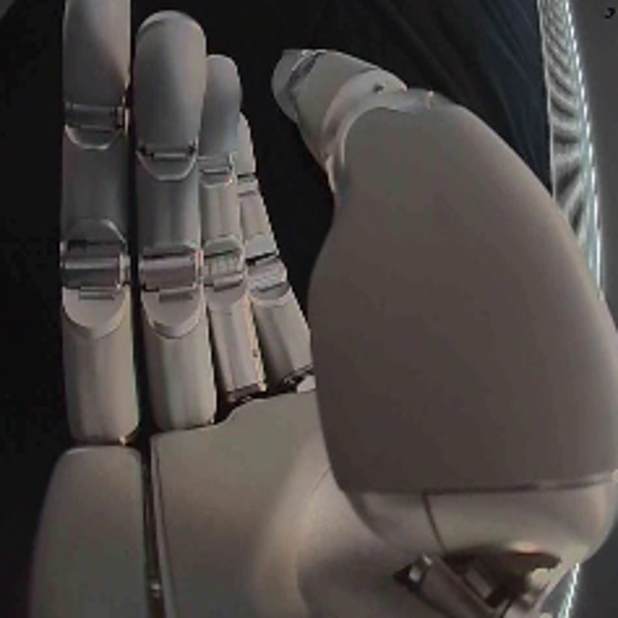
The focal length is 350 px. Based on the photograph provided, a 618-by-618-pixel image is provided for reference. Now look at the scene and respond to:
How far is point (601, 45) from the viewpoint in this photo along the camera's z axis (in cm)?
118.1

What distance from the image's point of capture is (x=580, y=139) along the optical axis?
123.4 centimetres

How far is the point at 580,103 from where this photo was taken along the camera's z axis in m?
1.270

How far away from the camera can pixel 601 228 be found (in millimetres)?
1143
